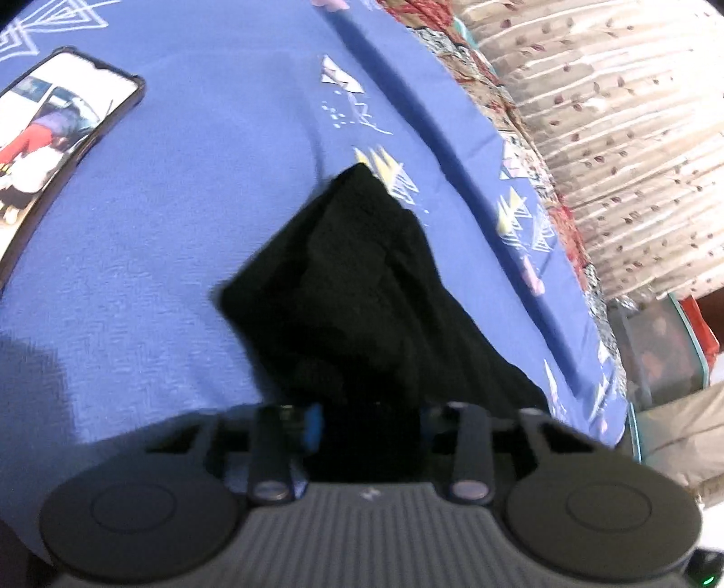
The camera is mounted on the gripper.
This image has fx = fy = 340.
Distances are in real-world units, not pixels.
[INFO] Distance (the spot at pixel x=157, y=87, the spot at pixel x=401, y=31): 50 centimeters
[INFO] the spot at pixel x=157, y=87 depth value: 13 centimeters
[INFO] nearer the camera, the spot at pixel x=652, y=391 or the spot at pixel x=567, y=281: The spot at pixel x=567, y=281
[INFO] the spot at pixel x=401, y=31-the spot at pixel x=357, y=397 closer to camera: The spot at pixel x=357, y=397
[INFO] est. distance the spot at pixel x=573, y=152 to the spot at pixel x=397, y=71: 100 centimeters
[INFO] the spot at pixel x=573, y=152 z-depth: 102 centimeters
